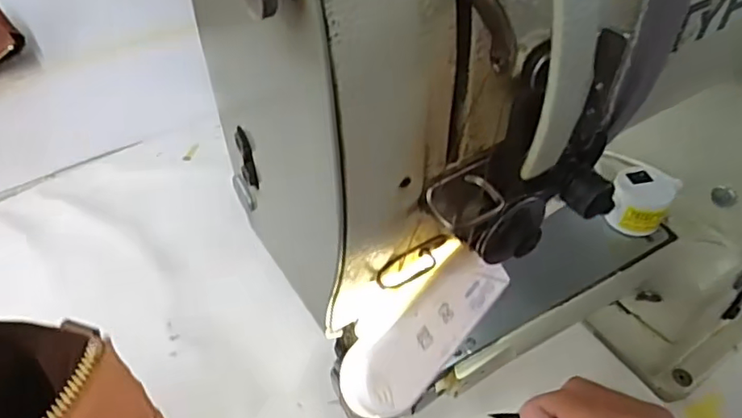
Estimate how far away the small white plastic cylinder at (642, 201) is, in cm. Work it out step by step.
Edges: (654, 168), (622, 233)
Actual size ≈ 4.8 cm
Size in pixels = √((654 - 622)² + (233 - 168)²) = 72 px
Focal length ≈ 560 px
Depth = focal length · actual size / size in pixels = 560 · 4.8 / 72 = 37.3 cm
